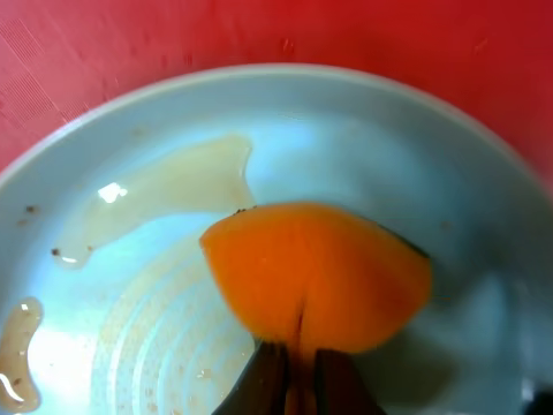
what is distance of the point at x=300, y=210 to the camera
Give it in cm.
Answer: Its depth is about 10 cm.
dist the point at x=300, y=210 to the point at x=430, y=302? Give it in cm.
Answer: About 5 cm, straight-line.
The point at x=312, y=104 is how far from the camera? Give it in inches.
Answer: Somewhere near 4 in.
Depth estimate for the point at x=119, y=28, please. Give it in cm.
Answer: 10 cm or so.
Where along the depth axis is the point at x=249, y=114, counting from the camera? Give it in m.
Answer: Roughly 0.10 m from the viewpoint.
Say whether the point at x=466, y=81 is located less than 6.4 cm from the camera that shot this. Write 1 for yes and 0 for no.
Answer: 0
